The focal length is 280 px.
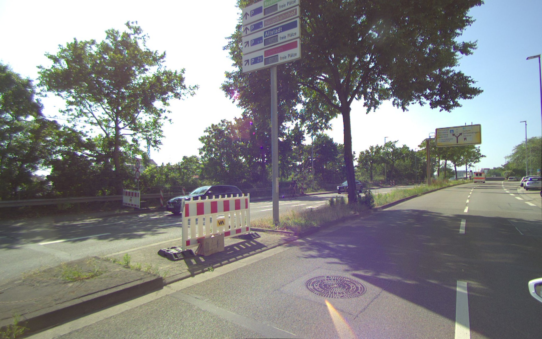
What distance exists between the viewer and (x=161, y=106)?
789 inches

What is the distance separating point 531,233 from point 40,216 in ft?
62.0

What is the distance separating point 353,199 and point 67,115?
815 inches

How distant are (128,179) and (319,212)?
617 inches

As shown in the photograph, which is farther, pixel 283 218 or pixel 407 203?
pixel 407 203

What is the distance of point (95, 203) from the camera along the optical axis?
16.5 meters

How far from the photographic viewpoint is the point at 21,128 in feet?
58.1

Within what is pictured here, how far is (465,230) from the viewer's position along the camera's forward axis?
772 cm

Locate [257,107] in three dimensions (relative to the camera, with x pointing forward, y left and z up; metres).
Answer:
(12.12, 0.67, 2.68)

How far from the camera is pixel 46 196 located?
48.8ft

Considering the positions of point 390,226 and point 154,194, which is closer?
point 390,226

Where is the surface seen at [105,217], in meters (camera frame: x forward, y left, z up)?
(12.93, 7.81, -2.06)

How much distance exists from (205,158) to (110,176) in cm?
1210

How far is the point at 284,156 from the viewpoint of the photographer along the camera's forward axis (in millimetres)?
33604

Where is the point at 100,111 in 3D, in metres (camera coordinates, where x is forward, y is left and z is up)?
(20.62, 12.82, 4.31)

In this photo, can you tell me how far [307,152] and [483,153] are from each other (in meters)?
60.8

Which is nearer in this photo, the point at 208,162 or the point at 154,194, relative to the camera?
the point at 154,194

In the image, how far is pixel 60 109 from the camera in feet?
65.5

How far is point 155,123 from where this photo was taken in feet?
72.2

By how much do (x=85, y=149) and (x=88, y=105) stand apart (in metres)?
3.23

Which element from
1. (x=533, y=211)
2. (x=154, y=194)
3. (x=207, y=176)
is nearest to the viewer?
(x=533, y=211)

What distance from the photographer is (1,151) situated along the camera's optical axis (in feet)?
48.7

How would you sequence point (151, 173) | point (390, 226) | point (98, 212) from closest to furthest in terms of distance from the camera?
1. point (390, 226)
2. point (98, 212)
3. point (151, 173)
